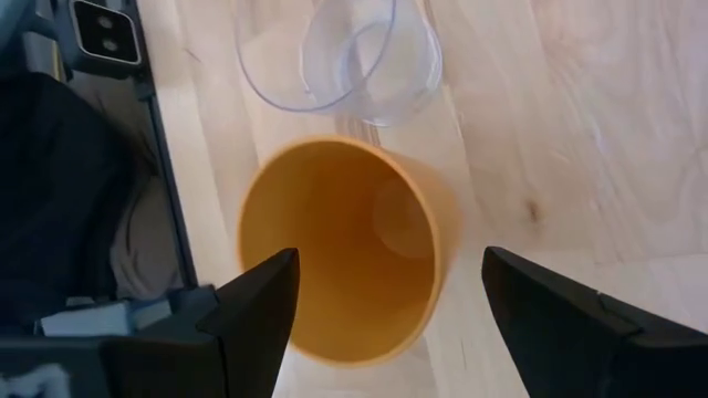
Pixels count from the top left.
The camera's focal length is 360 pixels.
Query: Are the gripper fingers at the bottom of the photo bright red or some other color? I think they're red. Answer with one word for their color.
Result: Black
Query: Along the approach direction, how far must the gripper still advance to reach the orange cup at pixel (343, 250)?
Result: 69 millimetres
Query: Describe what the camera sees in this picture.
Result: An orange cup sits on a light wooden surface between two dark gripper fingers, with clear plastic or glass cupware just above it. Along the left side, past the edge of the surface, there is dark fabric and some dark equipment.
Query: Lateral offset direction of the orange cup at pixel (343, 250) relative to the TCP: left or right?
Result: left
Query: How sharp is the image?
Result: It is a little soft and blurry, but the main objects are still easy to make out.
